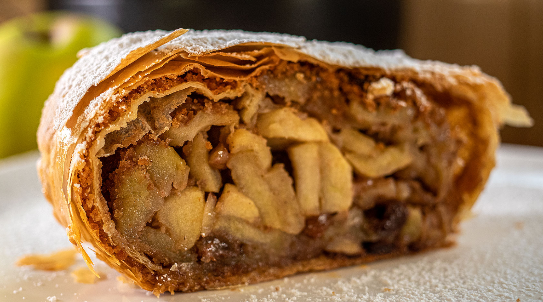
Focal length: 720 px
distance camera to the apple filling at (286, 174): 16.5 centimetres
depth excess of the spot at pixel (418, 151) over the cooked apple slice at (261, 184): 2.5 centimetres
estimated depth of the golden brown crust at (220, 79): 15.6 centimetres
